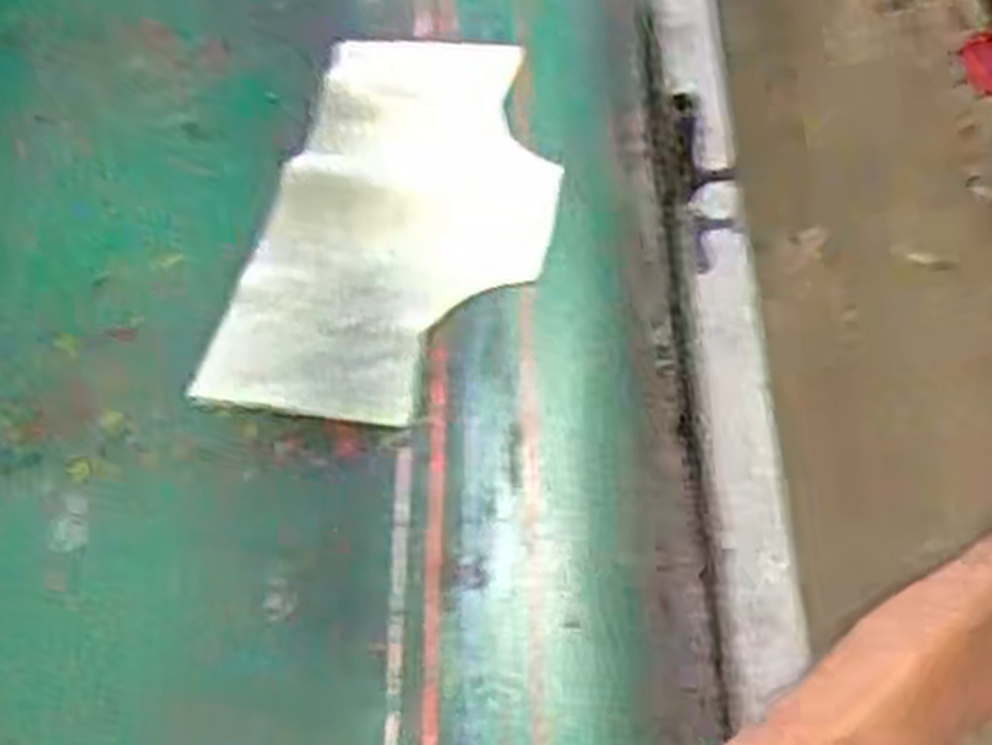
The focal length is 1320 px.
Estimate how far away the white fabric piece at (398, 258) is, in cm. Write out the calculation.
Edges: (493, 44), (331, 422)
Real size ~ 22.3 cm
Size in pixels = sqrt((493 - 331)**2 + (422 - 44)**2) = 411 px
Depth = focal length * real size / size in pixels = 1320 * 22.3 / 411 = 71.6 cm
